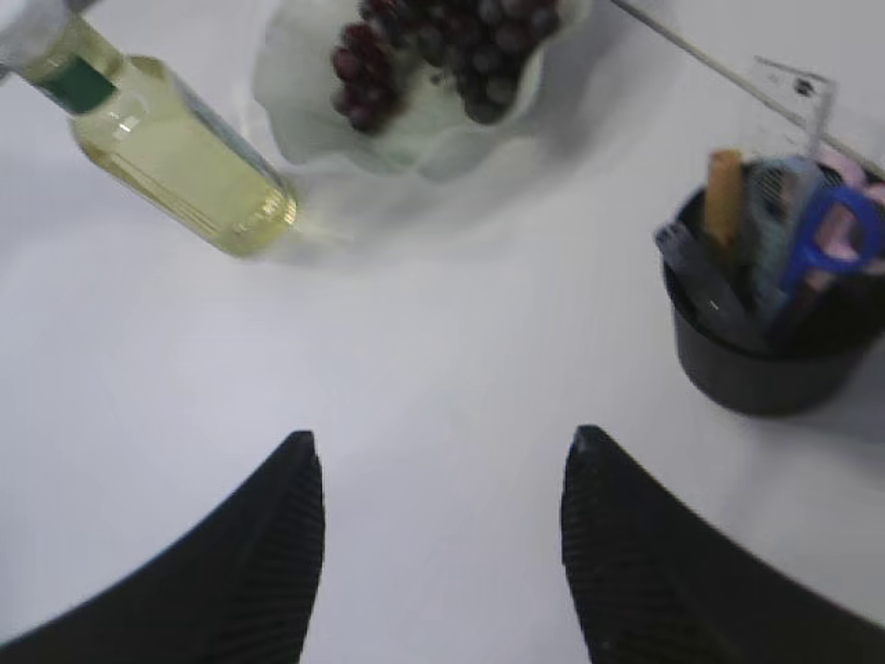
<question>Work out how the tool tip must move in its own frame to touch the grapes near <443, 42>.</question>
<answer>right 1.0 cm / up 4.8 cm / forward 34.0 cm</answer>
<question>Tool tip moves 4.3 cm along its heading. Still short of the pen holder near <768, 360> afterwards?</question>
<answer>yes</answer>
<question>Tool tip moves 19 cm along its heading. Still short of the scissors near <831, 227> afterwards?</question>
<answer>no</answer>
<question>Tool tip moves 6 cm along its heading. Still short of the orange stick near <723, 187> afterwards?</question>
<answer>yes</answer>
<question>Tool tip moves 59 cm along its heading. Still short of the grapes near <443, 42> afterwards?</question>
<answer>no</answer>
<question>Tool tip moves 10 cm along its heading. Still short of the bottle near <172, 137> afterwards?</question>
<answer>yes</answer>
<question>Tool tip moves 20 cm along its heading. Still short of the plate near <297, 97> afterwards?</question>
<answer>yes</answer>
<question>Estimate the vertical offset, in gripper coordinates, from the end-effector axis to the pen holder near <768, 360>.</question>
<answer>down 4.0 cm</answer>
